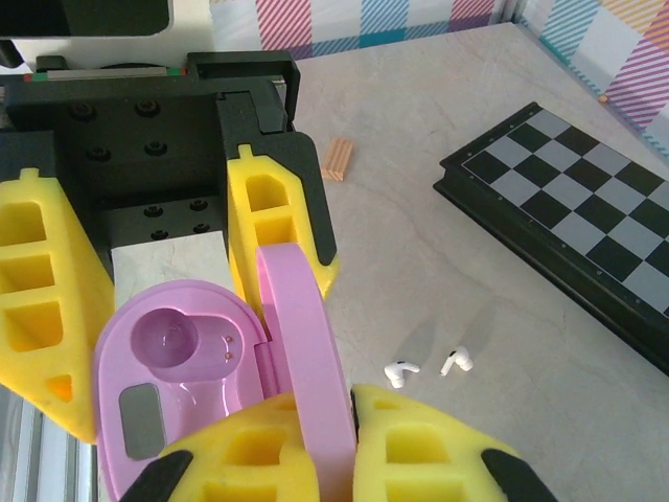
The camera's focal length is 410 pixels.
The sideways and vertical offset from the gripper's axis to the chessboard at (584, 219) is 26 cm right and 8 cm down.
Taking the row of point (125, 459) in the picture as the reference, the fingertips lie above it.
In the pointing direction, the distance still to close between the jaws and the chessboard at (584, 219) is 33 cm.
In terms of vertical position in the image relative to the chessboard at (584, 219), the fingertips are further down.
